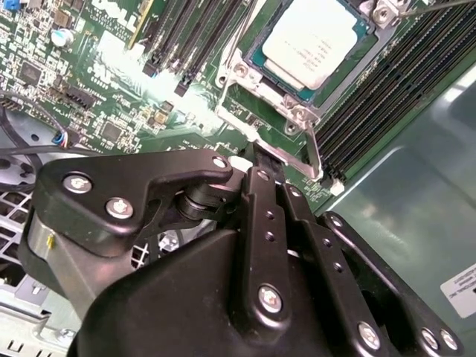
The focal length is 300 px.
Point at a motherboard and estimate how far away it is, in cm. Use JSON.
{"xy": [243, 74], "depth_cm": 17.8}
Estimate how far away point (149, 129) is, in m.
0.205
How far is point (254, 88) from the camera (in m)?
0.184
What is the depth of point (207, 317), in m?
0.061
